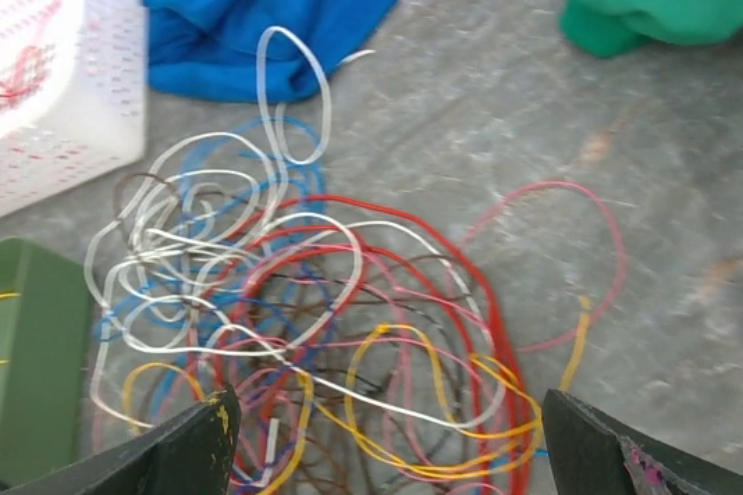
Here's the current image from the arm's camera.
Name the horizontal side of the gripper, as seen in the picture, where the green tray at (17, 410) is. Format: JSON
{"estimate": "left"}

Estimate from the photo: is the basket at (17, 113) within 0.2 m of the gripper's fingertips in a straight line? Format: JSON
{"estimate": false}

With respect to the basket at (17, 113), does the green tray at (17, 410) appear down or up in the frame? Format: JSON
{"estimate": "down"}

